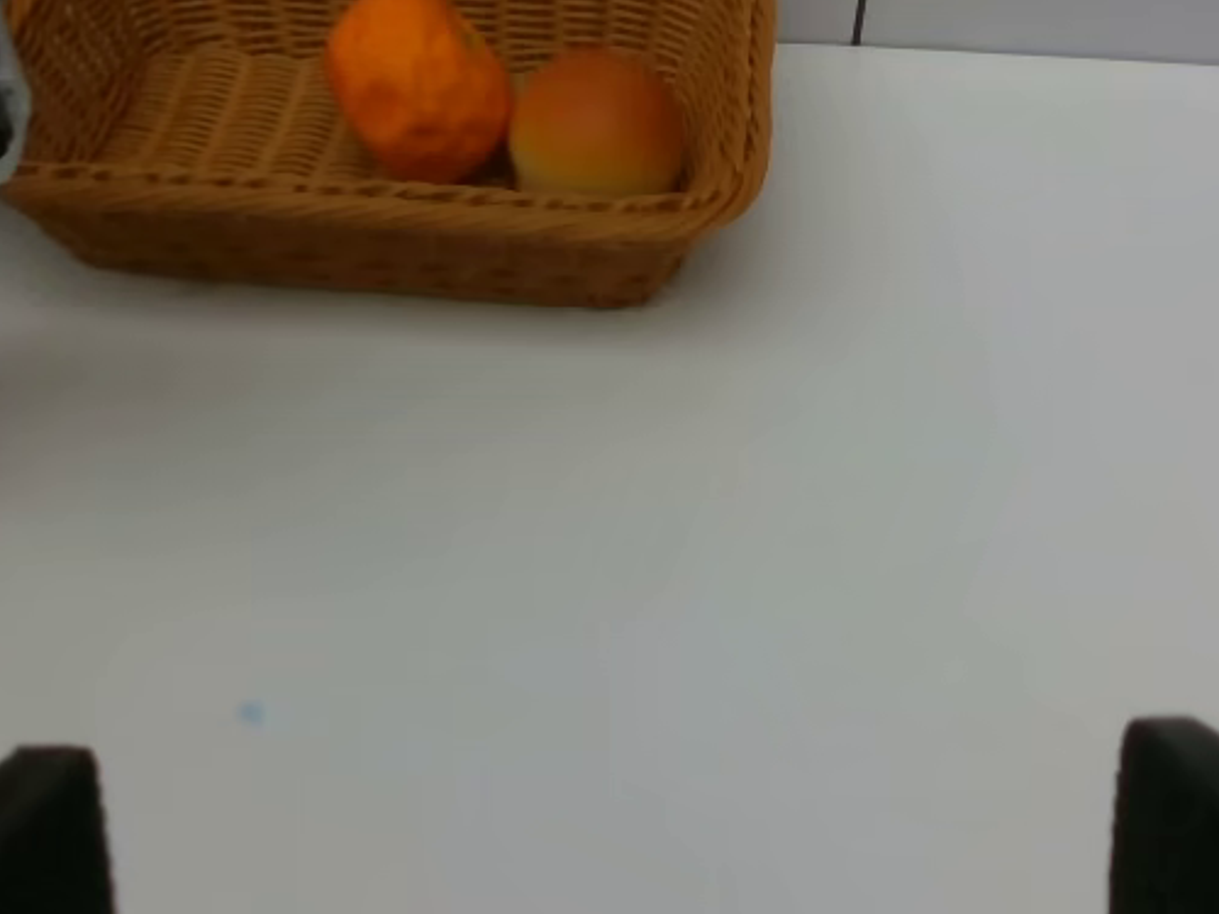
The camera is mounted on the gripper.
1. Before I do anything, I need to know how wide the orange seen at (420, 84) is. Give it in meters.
0.073 m
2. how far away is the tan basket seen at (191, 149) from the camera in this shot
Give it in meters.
0.601 m
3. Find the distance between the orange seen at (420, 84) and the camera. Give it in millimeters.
526 mm
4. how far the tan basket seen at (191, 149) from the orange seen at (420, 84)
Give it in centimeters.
12.6 cm
